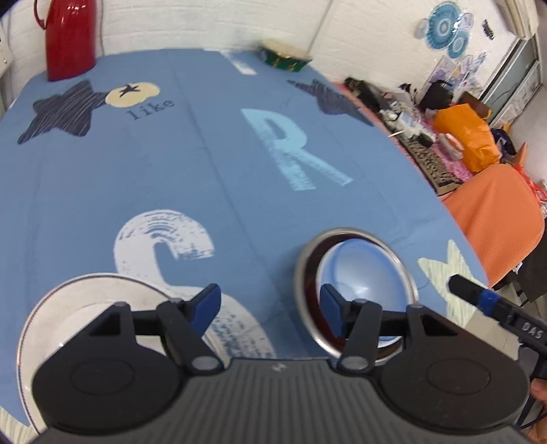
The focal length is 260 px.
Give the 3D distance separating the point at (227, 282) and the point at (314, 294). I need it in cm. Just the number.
8.7
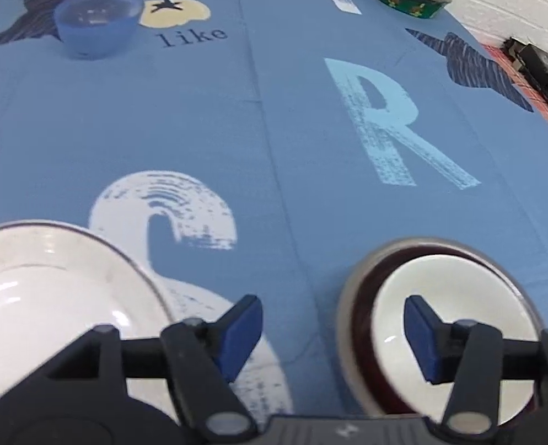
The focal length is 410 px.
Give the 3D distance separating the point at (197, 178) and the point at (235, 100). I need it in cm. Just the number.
11.0
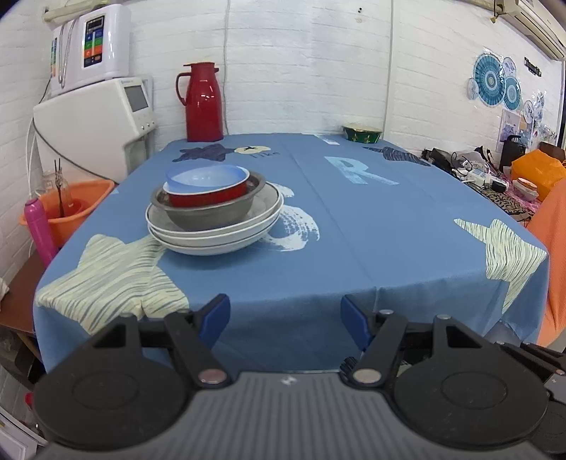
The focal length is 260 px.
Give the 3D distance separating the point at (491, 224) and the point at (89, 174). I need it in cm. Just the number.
117.1
